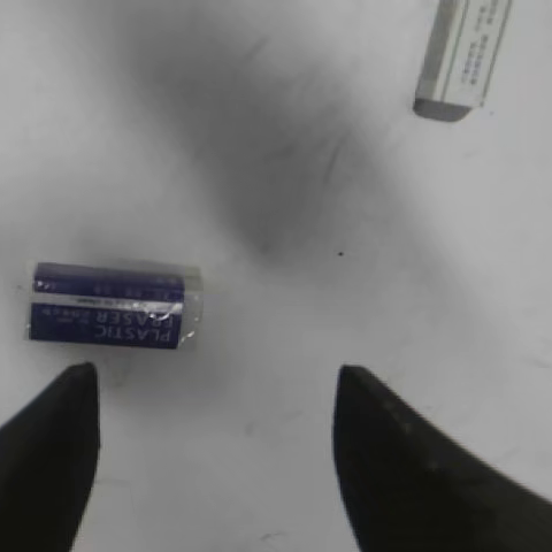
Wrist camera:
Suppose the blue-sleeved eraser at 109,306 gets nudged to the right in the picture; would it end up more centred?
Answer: yes
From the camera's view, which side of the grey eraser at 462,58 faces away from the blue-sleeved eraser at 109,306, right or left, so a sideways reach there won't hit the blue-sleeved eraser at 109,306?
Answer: right
